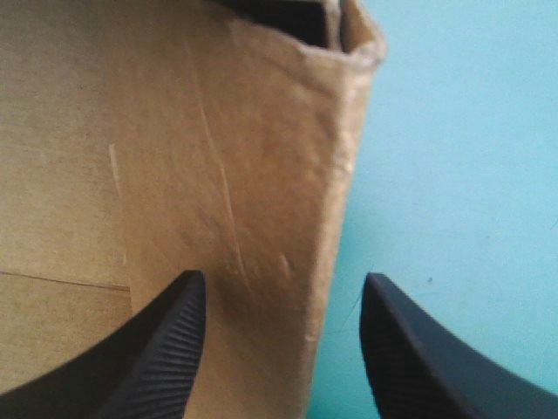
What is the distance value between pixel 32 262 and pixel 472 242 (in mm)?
247

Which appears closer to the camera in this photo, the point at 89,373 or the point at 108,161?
the point at 89,373

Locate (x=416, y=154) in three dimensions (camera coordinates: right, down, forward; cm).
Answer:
(7.6, -1.9, 23.7)

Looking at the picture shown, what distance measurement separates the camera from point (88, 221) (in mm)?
246

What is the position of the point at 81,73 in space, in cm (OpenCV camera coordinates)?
(-11.0, -6.5, 24.3)

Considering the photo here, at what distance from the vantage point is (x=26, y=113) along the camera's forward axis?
0.811 feet

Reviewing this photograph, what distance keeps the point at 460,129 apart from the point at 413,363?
182 millimetres

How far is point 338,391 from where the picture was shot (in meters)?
0.25

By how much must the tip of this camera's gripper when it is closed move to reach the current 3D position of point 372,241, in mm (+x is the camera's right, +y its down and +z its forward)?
(52, -3, 119)

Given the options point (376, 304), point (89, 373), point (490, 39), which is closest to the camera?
point (89, 373)

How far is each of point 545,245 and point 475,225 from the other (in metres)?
0.04

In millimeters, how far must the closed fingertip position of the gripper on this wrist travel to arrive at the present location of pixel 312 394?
152

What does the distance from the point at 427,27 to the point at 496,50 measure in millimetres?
38

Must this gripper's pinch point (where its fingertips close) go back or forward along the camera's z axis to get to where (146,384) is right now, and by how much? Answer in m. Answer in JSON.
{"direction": "back", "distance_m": 0.048}

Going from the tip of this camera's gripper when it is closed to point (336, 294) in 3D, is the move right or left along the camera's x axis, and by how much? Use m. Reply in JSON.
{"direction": "right", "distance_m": 0.031}

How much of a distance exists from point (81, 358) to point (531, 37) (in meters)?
0.25

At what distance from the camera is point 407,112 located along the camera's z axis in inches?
9.28

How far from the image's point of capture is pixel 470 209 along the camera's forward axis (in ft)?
0.78

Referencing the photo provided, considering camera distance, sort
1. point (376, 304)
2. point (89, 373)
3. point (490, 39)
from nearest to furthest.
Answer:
point (89, 373) → point (376, 304) → point (490, 39)

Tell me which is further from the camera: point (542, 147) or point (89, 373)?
point (542, 147)

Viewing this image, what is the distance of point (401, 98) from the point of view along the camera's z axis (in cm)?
23.6

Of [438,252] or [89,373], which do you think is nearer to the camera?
[89,373]

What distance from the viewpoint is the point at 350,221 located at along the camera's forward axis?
0.792 feet

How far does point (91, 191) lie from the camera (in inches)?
9.67

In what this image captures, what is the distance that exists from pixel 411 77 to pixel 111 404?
0.714 ft

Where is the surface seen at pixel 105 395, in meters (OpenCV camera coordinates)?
(-0.025, 0.030, 0.064)

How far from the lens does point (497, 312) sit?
0.780 ft
